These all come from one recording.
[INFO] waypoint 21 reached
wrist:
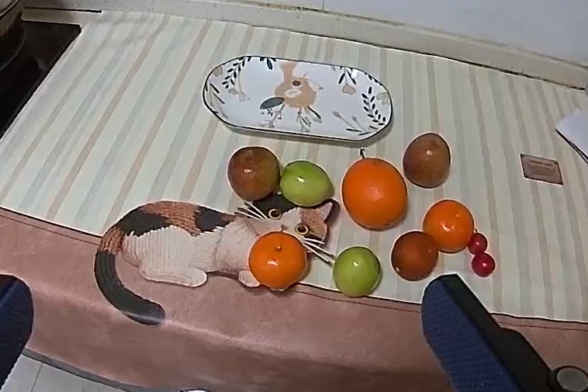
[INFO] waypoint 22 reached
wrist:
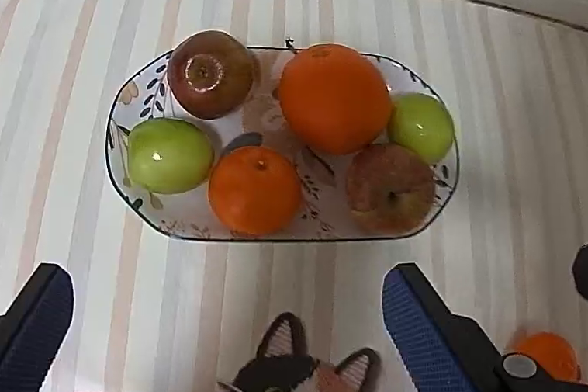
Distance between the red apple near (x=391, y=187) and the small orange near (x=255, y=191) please They're about 8.9 centimetres apart.
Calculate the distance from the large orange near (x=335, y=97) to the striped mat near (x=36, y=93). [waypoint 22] roughly 25.0 centimetres
